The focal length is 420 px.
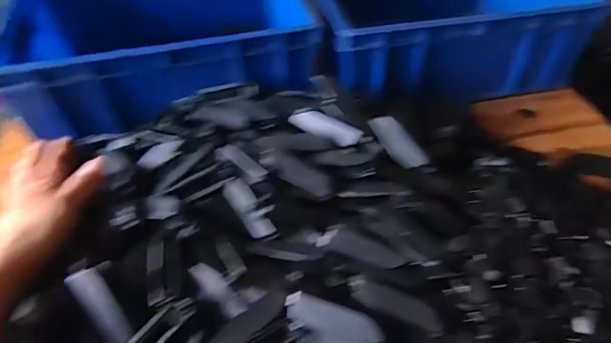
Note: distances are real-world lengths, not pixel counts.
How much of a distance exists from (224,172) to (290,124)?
85mm

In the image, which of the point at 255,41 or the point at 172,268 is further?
the point at 255,41

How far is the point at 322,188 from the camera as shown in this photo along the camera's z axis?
36.0 cm

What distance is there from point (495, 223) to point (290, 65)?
275 mm

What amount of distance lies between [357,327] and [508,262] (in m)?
0.135

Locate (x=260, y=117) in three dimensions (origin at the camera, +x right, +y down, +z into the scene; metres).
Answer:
(-0.044, -0.054, 0.419)

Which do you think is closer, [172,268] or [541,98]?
[172,268]

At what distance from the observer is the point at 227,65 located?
1.550 ft

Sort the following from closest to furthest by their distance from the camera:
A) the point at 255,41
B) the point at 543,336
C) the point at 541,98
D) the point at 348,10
the point at 543,336 → the point at 255,41 → the point at 541,98 → the point at 348,10

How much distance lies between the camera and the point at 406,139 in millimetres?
390

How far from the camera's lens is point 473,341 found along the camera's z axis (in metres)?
0.302

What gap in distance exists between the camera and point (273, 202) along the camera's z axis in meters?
0.352

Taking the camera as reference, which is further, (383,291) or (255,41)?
(255,41)

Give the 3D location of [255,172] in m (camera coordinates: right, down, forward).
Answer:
(-0.042, 0.001, 0.364)

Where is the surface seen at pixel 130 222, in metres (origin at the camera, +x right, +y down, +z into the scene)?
(-0.142, 0.041, 0.357)

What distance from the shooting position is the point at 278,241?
356 millimetres

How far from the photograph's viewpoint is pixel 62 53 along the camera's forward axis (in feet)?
1.989

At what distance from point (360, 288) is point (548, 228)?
173 millimetres

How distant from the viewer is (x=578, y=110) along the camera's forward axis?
54.1 centimetres

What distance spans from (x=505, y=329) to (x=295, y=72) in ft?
1.118

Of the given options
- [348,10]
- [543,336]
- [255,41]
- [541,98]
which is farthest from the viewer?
[348,10]

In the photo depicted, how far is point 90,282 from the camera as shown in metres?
0.313

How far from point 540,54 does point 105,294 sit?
0.546 m
